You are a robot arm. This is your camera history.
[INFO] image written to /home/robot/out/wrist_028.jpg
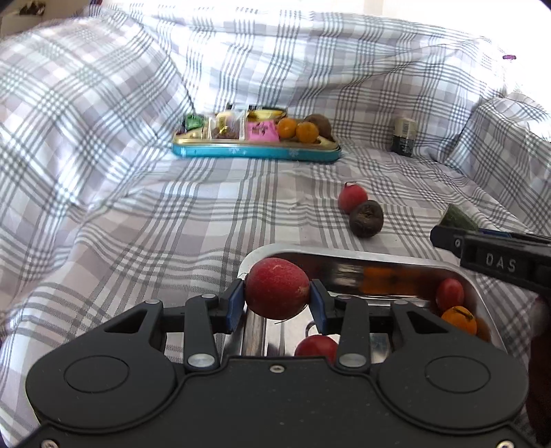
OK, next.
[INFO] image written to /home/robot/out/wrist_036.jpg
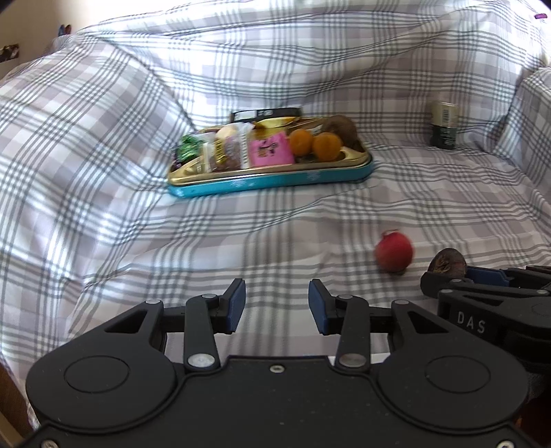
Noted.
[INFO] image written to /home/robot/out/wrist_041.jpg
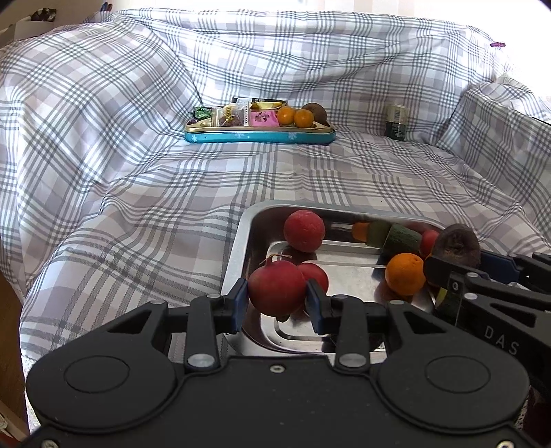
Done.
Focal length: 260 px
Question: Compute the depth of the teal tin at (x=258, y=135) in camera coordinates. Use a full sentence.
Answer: From where the picture was taken, the teal tin at (x=258, y=135) is about 17.7 inches away.

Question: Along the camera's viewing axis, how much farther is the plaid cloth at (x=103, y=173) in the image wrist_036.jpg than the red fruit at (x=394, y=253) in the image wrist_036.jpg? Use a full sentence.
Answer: From the camera, the plaid cloth at (x=103, y=173) in the image wrist_036.jpg is more distant than the red fruit at (x=394, y=253) in the image wrist_036.jpg by 3.8 inches.

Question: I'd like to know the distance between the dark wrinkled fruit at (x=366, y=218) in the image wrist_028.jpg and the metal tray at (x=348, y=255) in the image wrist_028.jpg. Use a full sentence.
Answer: In the real scene, the dark wrinkled fruit at (x=366, y=218) in the image wrist_028.jpg and the metal tray at (x=348, y=255) in the image wrist_028.jpg are separated by 2.5 inches, point to point.

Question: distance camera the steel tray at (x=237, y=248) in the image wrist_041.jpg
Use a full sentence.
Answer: The camera depth at the steel tray at (x=237, y=248) in the image wrist_041.jpg is 8.3 inches.

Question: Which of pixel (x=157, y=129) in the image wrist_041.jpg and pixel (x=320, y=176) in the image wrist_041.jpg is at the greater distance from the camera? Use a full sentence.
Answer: In terms of distance to the camera, between pixel (x=157, y=129) in the image wrist_041.jpg and pixel (x=320, y=176) in the image wrist_041.jpg the larger belongs to pixel (x=157, y=129) in the image wrist_041.jpg.

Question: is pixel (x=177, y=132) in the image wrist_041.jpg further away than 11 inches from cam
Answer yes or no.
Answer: yes

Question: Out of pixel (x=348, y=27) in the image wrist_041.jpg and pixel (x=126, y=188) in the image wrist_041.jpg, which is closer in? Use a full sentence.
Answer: When pixel (x=348, y=27) in the image wrist_041.jpg and pixel (x=126, y=188) in the image wrist_041.jpg are compared by distance to the camera, the closer is pixel (x=126, y=188) in the image wrist_041.jpg.

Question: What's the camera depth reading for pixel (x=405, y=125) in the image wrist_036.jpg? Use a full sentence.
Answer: Pixel (x=405, y=125) in the image wrist_036.jpg sits 17.4 inches from the camera.

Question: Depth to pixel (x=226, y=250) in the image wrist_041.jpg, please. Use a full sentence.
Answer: The distance from the camera to pixel (x=226, y=250) in the image wrist_041.jpg is 9.1 inches.

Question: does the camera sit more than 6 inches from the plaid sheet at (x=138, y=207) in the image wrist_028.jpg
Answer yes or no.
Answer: yes

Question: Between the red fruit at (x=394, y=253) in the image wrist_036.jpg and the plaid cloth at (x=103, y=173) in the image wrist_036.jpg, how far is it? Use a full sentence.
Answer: Measured in 3D, the distance from the plaid cloth at (x=103, y=173) in the image wrist_036.jpg to the red fruit at (x=394, y=253) in the image wrist_036.jpg is 14.6 inches.

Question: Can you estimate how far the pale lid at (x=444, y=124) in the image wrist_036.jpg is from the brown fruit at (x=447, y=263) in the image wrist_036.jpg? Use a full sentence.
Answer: A straight line from the brown fruit at (x=447, y=263) in the image wrist_036.jpg to the pale lid at (x=444, y=124) in the image wrist_036.jpg would be 14.4 inches long.

